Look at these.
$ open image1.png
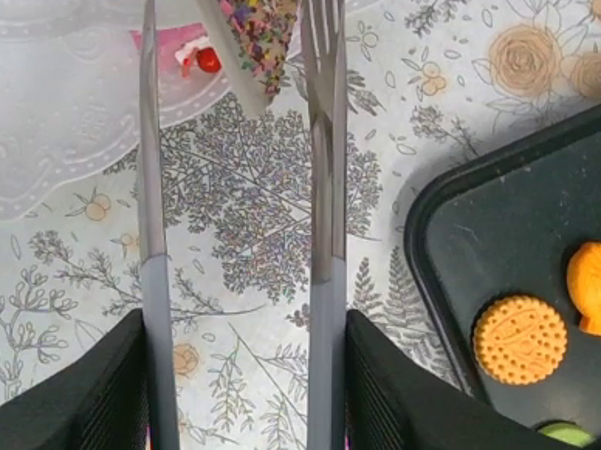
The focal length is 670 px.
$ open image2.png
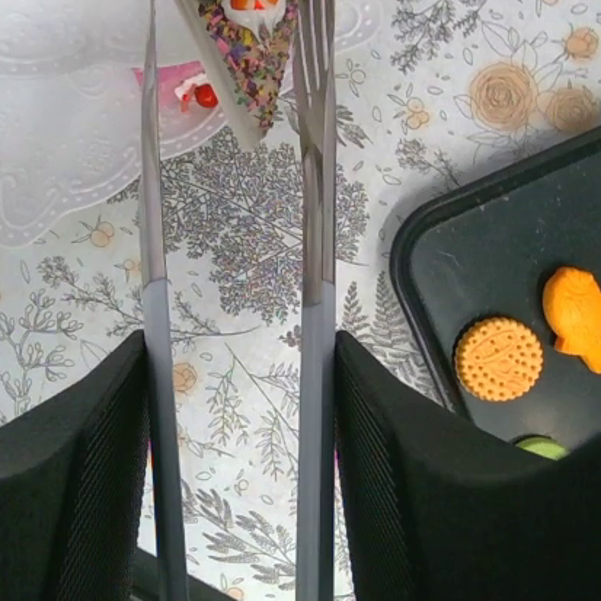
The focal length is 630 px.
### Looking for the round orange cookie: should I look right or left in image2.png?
right

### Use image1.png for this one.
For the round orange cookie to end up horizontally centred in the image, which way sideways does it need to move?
left

